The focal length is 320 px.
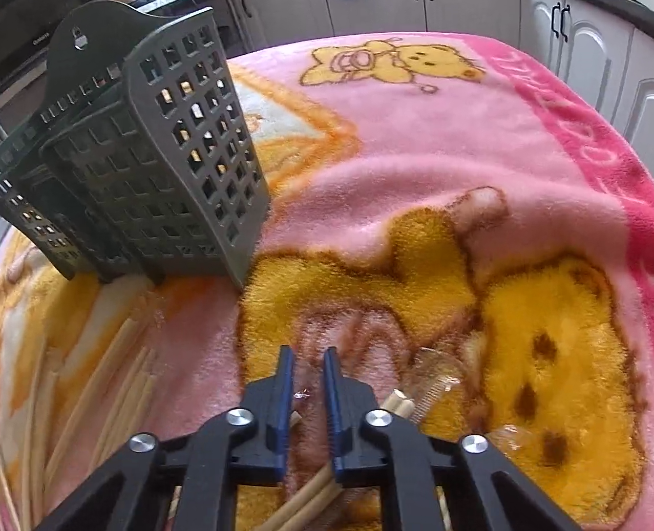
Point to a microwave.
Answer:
[28,30]

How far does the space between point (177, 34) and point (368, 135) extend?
0.155 metres

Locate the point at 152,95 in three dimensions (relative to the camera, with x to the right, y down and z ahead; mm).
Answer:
(-55, -56, 79)

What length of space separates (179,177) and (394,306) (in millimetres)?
102

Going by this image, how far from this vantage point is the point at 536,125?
0.664ft

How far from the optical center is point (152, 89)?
0.079 metres

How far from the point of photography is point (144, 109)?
0.252 ft

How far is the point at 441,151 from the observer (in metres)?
0.189

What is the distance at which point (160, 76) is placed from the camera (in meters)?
0.081

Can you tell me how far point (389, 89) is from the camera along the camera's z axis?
0.844 feet

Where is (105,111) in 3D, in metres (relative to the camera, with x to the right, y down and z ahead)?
(-0.071, -0.052, 0.075)

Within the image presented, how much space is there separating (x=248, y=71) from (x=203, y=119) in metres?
0.326

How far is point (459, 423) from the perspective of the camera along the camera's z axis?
10.2cm

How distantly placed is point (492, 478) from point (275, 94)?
0.340 metres

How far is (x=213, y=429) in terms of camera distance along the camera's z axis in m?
0.068

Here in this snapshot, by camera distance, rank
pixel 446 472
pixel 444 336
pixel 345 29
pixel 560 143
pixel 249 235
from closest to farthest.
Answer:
pixel 446 472 → pixel 444 336 → pixel 249 235 → pixel 560 143 → pixel 345 29

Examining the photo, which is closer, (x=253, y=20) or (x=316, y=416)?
(x=316, y=416)

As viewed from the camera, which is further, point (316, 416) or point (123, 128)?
point (316, 416)
